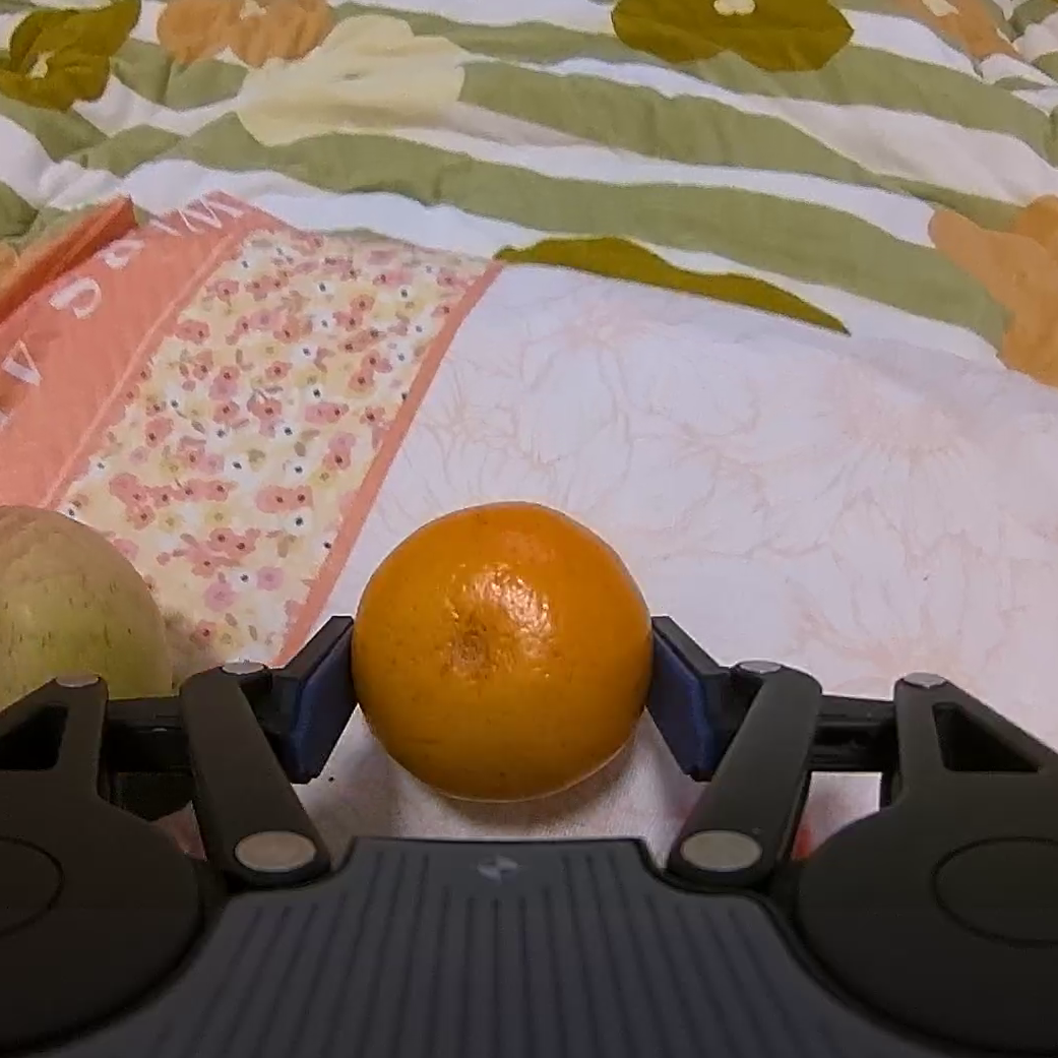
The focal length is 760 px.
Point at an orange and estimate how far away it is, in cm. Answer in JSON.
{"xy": [503, 632], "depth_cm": 11.5}
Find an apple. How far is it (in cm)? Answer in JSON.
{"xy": [12, 600], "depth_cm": 12.3}
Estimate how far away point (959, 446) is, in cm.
20.1
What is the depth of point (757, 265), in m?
0.506
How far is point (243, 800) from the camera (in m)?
0.066
